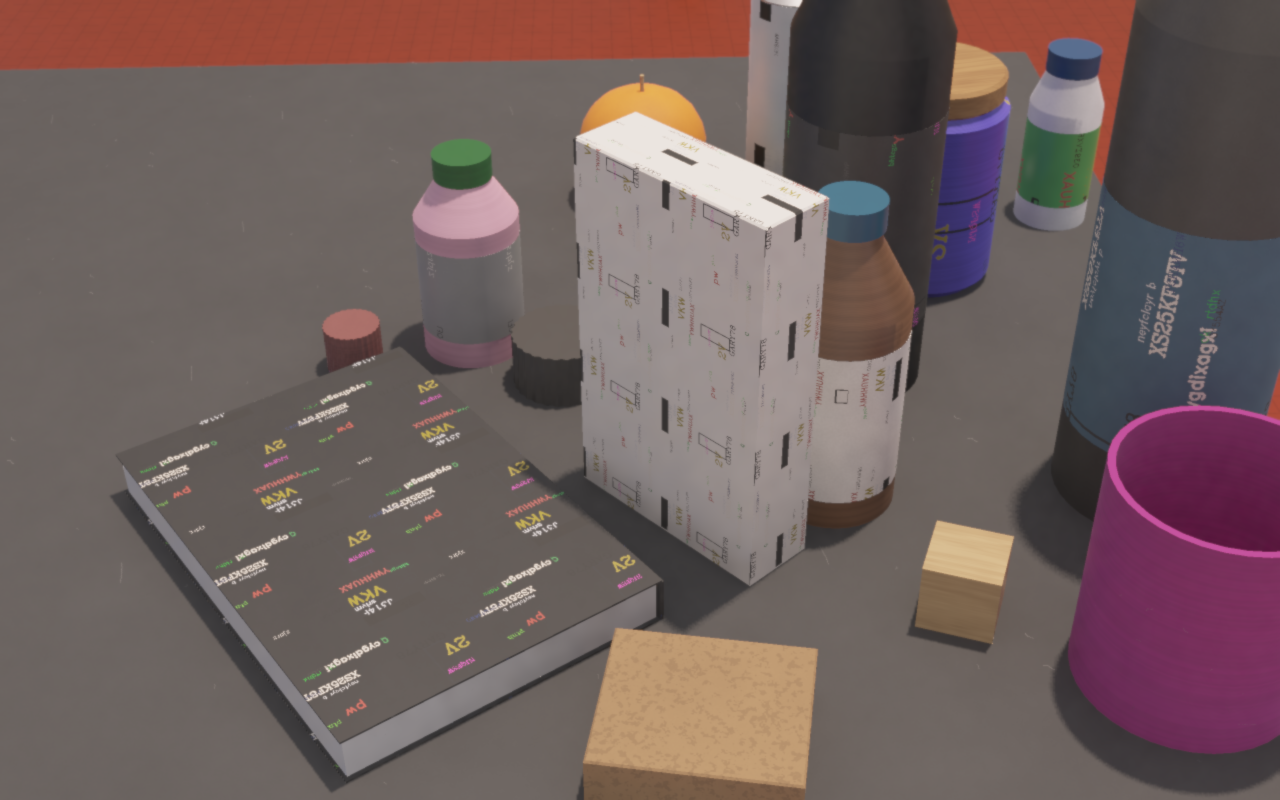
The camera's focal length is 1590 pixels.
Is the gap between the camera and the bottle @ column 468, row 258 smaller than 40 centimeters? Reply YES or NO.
NO

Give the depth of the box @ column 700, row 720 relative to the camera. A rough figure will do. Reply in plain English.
Along the camera's viewing axis, the box @ column 700, row 720 is 60 centimeters out.

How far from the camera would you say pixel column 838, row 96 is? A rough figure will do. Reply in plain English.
The z-distance from the camera to pixel column 838, row 96 is 71 centimeters.

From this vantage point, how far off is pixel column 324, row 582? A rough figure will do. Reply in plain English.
The distance between the lens and pixel column 324, row 582 is 66 centimeters.

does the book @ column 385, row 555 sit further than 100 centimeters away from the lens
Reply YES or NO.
NO

